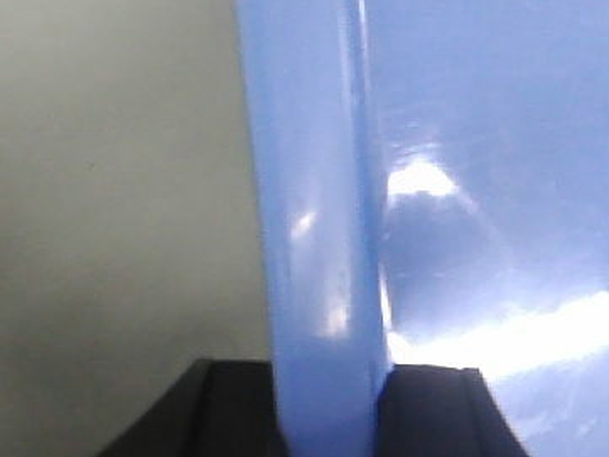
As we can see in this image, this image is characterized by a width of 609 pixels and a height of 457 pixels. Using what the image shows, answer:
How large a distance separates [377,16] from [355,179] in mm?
71

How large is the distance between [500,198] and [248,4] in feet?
0.254

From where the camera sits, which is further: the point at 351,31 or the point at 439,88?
the point at 439,88

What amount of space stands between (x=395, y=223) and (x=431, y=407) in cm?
7.1

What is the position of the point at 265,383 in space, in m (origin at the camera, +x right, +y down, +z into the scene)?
(-0.005, 0.019, 0.103)

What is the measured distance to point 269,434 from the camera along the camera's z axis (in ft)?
0.309

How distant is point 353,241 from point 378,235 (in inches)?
3.12

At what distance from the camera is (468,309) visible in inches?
6.18

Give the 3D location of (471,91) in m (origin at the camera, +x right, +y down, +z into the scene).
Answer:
(0.031, -0.025, 0.153)

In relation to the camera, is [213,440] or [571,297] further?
[571,297]

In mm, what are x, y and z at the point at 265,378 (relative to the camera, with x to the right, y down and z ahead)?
(-5, 19, 104)

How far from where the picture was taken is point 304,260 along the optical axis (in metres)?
0.095

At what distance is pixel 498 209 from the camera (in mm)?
155

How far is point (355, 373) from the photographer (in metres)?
0.097

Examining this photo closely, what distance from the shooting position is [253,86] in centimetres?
9.4

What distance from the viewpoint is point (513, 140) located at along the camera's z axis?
15.5 centimetres

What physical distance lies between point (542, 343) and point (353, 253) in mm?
81

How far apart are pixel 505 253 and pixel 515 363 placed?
2.2 cm

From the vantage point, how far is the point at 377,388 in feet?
0.330

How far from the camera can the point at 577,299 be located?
0.161 meters
